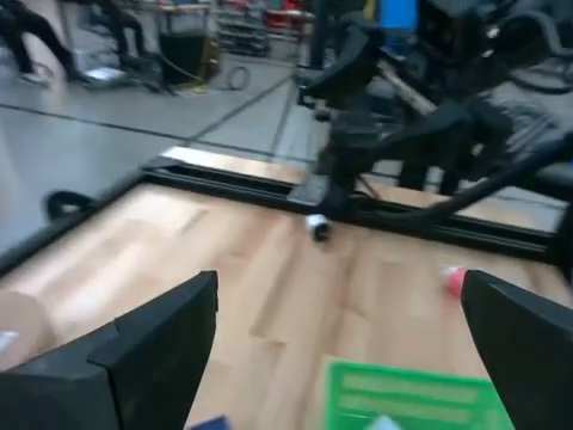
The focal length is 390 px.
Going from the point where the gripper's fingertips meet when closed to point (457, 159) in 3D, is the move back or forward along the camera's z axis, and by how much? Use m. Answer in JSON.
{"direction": "forward", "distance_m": 0.197}

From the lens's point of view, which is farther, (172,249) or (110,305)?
(172,249)

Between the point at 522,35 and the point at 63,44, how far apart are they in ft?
16.071

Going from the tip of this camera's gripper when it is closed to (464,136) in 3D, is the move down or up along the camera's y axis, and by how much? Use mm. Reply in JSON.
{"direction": "up", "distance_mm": 80}

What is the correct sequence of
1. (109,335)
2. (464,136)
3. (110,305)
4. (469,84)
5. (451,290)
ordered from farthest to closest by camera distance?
(451,290) > (110,305) > (469,84) > (464,136) > (109,335)

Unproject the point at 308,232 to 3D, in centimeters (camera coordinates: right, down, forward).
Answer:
(3.7, 2.8, 62.5)

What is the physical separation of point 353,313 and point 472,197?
0.276 metres

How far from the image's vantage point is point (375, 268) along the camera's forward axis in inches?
21.80

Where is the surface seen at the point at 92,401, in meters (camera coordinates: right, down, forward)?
(-0.027, 0.026, 0.055)

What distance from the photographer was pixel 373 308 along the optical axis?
48.3 centimetres

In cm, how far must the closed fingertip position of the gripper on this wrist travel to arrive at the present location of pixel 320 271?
43.6

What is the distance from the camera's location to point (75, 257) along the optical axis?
53.6cm

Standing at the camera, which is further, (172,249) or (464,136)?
(172,249)

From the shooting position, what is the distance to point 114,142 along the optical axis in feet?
10.301

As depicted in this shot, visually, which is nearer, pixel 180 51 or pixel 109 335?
pixel 109 335

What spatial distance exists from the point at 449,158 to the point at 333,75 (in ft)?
0.393

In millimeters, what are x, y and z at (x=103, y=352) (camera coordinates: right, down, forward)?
(-29, 22, 63)

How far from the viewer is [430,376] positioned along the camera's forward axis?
0.331 meters

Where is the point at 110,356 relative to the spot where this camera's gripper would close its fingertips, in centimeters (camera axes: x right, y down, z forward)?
(-4.4, 0.2, -4.7)

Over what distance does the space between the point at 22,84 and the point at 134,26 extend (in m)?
1.326

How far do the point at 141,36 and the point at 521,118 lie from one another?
4.537 metres

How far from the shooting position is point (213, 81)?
4.718 meters

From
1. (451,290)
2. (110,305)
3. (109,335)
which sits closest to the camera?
(109,335)

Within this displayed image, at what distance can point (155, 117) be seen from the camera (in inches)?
142.66

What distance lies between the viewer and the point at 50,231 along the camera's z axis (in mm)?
563

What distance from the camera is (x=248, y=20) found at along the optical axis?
5.094 meters

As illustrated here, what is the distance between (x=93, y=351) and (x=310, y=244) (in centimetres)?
53.7
